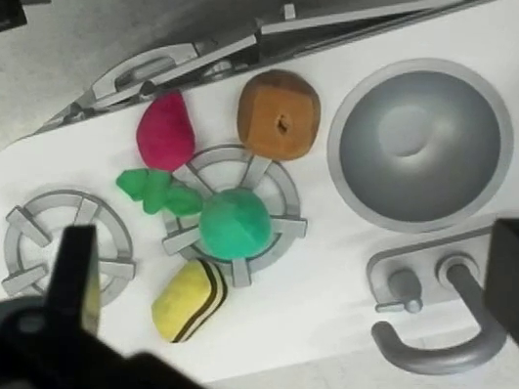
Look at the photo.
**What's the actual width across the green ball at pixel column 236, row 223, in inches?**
2.6 inches

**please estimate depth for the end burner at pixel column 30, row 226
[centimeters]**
72.4 centimeters

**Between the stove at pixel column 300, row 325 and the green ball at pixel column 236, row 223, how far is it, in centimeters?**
15.1 centimeters

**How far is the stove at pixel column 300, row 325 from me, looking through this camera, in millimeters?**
714 millimeters

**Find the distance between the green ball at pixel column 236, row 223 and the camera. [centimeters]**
63.6 centimeters

